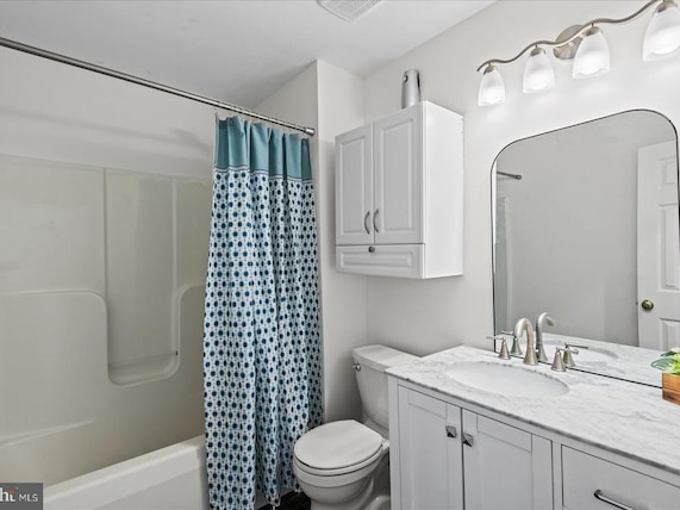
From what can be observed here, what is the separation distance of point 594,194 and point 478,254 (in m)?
0.53

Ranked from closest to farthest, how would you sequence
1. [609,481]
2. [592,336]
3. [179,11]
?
[609,481], [592,336], [179,11]

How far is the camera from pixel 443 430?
1246 millimetres

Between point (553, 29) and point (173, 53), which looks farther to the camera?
point (173, 53)

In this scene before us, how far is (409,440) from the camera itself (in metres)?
1.37

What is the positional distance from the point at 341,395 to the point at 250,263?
3.29ft

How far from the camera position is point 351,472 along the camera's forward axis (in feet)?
4.98

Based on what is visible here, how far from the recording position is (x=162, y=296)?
2368 mm

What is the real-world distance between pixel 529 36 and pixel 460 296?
120 centimetres

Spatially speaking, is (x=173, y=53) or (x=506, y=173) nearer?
(x=506, y=173)

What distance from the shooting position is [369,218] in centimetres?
184

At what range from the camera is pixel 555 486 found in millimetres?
963

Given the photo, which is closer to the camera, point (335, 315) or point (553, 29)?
point (553, 29)

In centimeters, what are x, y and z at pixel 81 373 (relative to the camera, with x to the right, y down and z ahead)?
(-145, 67, 203)

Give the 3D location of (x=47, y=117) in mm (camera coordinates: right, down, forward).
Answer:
(-1647, -774, 2024)

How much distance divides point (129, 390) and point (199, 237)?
1.04m

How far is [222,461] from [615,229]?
76.1 inches

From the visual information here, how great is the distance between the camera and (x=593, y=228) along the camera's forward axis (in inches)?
54.0

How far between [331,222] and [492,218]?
907mm

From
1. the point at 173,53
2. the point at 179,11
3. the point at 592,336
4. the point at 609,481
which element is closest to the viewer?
the point at 609,481

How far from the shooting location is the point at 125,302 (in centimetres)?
223

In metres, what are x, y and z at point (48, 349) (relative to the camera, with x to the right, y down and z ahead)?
(-1.57, 0.51, 1.94)

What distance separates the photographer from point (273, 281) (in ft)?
6.11
